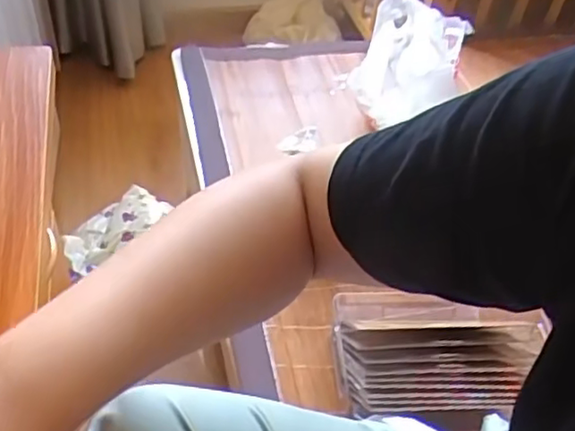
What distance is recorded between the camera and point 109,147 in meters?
1.59

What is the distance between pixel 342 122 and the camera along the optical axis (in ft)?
3.63

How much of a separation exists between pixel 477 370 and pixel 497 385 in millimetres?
25

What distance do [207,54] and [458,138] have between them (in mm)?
989

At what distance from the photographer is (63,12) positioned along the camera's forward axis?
1.86 m

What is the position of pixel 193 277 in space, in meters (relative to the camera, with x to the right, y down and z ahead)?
(-0.057, 0.037, 0.385)

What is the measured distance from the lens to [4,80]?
1.922 feet

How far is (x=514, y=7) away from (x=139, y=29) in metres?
1.16

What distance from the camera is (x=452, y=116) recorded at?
331 millimetres

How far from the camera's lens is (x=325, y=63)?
132.1cm

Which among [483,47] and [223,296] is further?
[483,47]

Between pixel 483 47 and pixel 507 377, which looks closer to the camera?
pixel 507 377

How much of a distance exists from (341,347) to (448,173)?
0.46 meters

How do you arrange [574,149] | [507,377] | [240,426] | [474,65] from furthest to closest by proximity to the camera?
[474,65] > [507,377] > [240,426] > [574,149]

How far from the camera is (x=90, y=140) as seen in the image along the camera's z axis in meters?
1.57

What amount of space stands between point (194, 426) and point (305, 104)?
689 millimetres

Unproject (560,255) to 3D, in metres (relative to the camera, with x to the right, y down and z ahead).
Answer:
(0.120, 0.017, 0.283)

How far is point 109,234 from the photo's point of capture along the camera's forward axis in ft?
4.61

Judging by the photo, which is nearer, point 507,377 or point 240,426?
point 240,426

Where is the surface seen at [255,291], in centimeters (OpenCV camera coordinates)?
(-2.1, 4.9, 40.8)

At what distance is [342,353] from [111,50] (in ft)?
5.21

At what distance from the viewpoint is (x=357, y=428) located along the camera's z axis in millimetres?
561

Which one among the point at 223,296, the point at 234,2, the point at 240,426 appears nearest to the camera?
the point at 223,296
